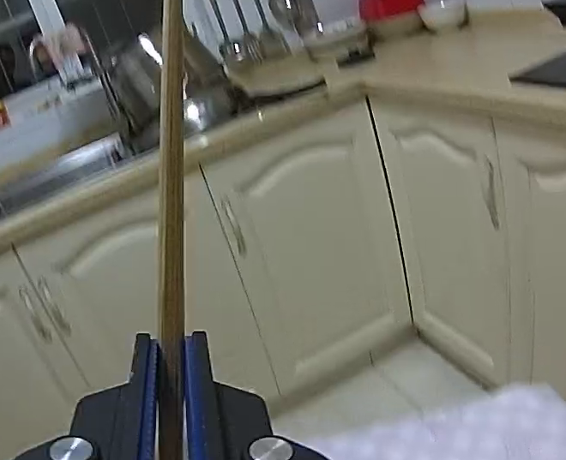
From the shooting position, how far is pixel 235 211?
1164 millimetres

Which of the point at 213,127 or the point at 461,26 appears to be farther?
the point at 461,26

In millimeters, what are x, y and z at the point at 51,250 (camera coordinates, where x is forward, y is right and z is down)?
(1017, -474, 44)

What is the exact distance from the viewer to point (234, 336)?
4.134 ft

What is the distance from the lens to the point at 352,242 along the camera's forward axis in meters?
1.323

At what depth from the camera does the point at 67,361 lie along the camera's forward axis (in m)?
1.102

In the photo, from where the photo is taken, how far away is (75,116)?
1.497 m

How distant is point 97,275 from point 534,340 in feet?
3.059

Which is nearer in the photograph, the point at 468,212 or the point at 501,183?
the point at 501,183

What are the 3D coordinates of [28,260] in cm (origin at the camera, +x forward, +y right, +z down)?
(100.3, -52.0, 6.7)

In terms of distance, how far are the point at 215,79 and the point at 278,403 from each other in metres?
0.866

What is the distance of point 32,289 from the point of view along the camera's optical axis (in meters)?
1.021

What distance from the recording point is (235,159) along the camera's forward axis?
1133mm

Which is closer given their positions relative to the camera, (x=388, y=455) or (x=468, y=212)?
(x=388, y=455)

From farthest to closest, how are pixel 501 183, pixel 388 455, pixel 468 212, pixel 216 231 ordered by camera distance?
pixel 216 231 > pixel 468 212 > pixel 501 183 > pixel 388 455

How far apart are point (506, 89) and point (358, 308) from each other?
738mm

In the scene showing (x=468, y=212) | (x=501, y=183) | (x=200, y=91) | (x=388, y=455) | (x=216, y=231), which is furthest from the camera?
(x=200, y=91)

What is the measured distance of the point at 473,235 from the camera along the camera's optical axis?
1071 millimetres

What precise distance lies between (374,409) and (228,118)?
83.4 cm

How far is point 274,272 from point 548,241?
63.7 centimetres

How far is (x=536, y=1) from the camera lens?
124.2 cm

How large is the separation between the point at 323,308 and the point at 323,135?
1.438 feet

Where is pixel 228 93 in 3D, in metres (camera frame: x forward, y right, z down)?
(1.247, -0.125, -0.329)
